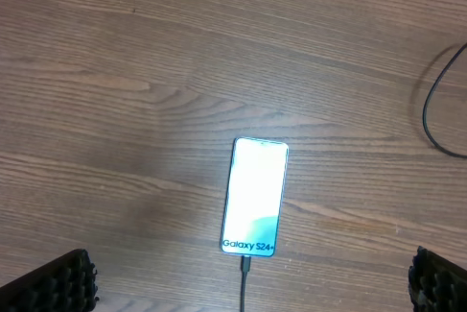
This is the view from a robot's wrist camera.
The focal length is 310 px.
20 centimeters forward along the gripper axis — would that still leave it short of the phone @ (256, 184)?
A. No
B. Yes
B
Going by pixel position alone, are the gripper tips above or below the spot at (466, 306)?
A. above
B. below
A
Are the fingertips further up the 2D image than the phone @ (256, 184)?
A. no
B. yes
A
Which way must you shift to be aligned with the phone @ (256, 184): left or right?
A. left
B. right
B
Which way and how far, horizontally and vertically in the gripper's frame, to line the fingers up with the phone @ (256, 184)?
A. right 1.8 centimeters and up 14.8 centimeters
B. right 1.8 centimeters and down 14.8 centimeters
B
